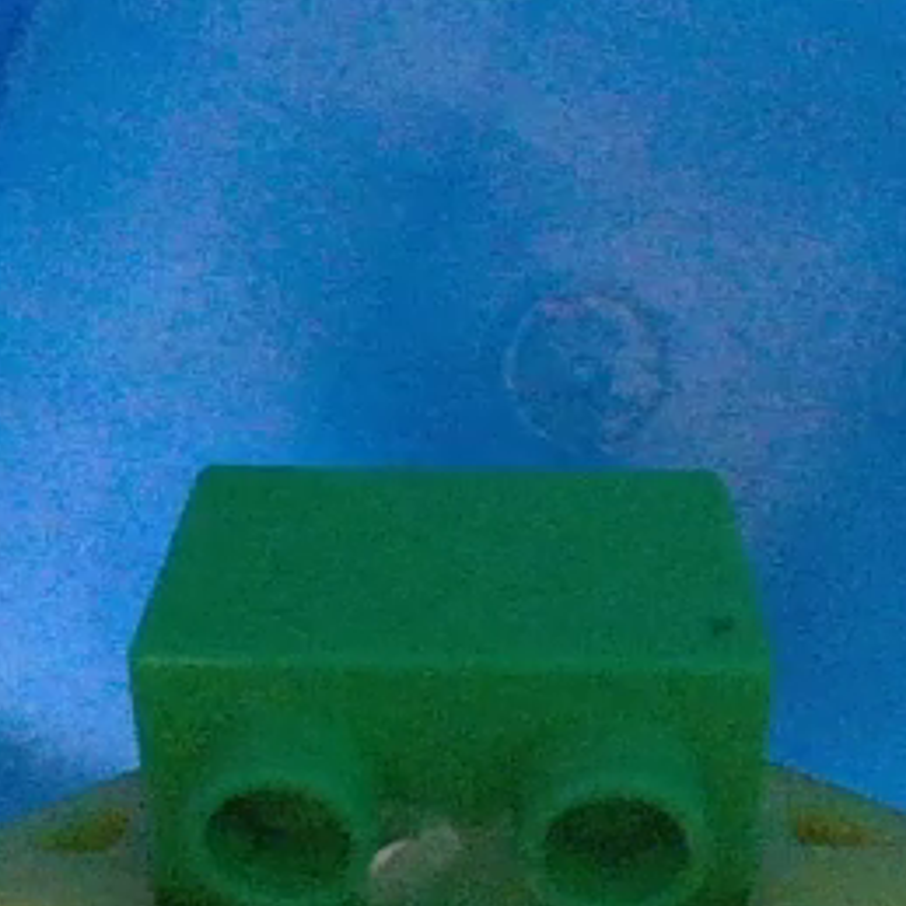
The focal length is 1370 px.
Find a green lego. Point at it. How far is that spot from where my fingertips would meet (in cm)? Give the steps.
Where the fingertips would meet: pixel (459, 841), depth ≈ 9.3 cm
Green lego: pixel (453, 704), depth ≈ 6.8 cm
Ahead = object depth - fingertip depth = 6.8 - 9.3 = -2.5 cm
Right of the fingertips ≈ -0.1 cm
Down from the fingertips ≈ -1.6 cm
Total distance = √(ahead² + right² + down²) = √((-2.5)² + (-0.1)² + (-1.6)²) = 3.0 cm
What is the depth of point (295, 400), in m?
0.136
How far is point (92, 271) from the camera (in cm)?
13.4
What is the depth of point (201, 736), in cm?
7.0
